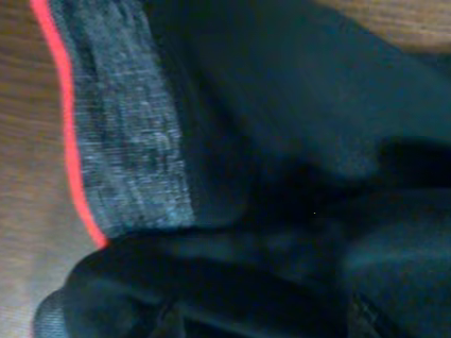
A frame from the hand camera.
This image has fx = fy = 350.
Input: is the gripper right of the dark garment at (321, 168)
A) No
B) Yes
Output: A)
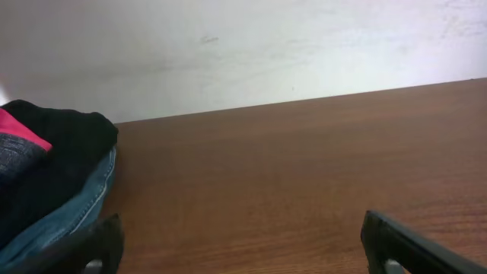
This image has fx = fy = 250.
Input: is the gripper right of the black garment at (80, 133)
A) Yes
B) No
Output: A)
